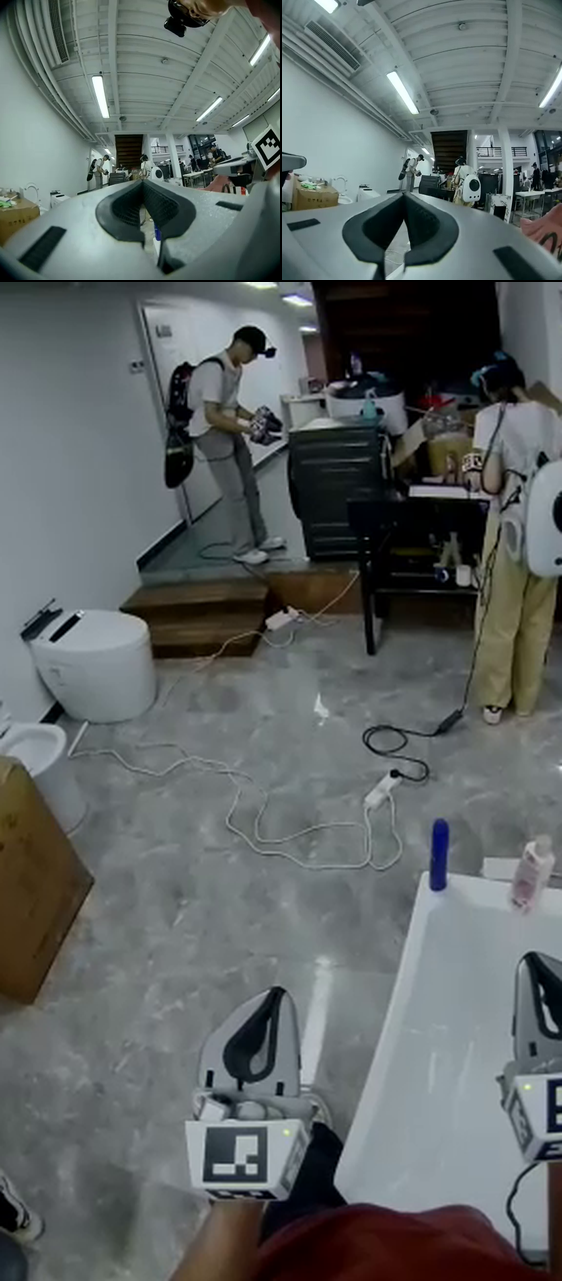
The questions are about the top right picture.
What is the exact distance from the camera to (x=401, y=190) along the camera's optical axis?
4063mm

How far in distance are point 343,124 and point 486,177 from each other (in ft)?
13.165

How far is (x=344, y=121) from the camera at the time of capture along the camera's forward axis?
177.6cm

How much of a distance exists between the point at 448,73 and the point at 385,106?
1924 millimetres

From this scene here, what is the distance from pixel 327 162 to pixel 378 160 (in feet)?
5.213

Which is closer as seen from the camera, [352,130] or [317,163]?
[317,163]

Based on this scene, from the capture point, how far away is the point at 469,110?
2595mm

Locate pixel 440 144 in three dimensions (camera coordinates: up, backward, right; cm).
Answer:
(-19.1, -394.3, 74.2)

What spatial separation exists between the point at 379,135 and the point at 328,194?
7.657 feet

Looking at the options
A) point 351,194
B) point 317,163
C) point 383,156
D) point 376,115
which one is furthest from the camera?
point 383,156

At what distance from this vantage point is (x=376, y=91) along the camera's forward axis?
2094mm

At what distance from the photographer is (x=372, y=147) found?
2.594m

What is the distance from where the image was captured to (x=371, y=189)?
218.8 centimetres

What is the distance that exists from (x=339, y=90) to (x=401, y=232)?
3285mm

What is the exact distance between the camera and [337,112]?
1.600 metres

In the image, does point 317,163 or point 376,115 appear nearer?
point 317,163

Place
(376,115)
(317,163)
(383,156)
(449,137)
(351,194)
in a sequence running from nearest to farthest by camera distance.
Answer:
(317,163) < (351,194) < (376,115) < (383,156) < (449,137)

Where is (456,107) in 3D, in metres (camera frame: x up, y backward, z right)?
(0.891, -2.568, 0.962)

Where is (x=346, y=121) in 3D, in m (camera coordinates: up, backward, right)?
(0.457, -1.807, -1.768)

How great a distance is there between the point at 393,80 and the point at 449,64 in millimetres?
1045

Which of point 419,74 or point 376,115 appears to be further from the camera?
point 376,115

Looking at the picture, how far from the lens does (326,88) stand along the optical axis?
1.290 metres

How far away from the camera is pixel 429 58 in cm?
140.0
